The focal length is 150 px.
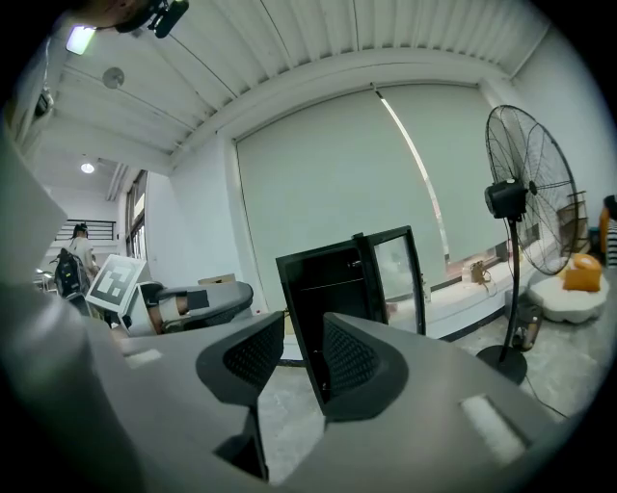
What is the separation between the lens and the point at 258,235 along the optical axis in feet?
4.309

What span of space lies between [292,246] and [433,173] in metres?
1.326

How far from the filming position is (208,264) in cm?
128.5

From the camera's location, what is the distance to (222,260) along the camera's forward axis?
1.226 m

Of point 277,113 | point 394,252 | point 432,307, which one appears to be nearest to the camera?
point 394,252

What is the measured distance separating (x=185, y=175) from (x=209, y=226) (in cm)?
91.6

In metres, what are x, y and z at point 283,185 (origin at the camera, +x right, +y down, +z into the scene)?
(-0.216, -0.526, 1.232)

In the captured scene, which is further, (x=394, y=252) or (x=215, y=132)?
(x=215, y=132)

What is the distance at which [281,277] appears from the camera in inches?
23.17

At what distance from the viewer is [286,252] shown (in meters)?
1.240

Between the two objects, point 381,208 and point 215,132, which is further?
point 215,132

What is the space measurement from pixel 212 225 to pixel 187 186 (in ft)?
2.501

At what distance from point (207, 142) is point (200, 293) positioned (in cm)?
203.4

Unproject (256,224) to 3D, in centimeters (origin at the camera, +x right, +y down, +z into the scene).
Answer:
(-48.0, -18.4, 131.6)

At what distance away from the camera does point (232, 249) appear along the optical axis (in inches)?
46.46

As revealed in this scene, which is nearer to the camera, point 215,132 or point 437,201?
point 437,201

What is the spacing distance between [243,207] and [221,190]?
0.891ft

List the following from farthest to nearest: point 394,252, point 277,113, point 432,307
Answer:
point 277,113, point 432,307, point 394,252

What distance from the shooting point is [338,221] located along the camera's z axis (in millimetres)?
1115

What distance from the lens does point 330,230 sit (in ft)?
3.725

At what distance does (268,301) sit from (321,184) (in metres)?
1.160

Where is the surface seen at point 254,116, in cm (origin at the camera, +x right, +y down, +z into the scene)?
(-56.0, -134.5, 119.3)

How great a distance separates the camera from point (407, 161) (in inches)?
37.26
